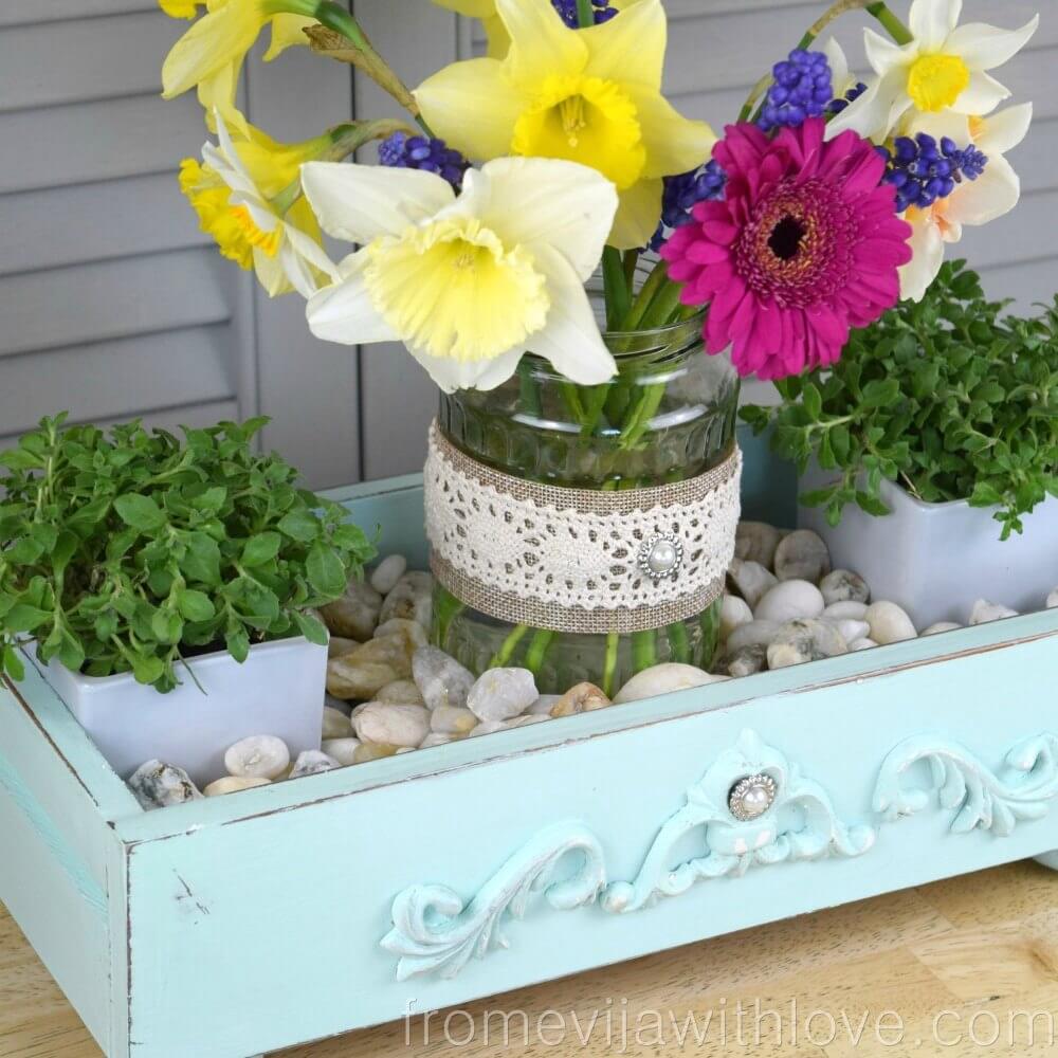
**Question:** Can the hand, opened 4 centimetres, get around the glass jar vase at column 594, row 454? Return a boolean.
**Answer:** False

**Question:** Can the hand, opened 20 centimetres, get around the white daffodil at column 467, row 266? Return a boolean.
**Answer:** True

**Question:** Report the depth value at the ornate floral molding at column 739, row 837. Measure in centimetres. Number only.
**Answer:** 85.9

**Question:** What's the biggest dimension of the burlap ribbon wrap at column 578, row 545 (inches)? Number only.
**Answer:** 3.9

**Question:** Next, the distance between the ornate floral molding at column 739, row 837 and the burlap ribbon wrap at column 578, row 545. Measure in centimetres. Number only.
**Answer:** 10.6

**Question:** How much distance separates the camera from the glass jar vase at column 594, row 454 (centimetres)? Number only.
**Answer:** 87.4

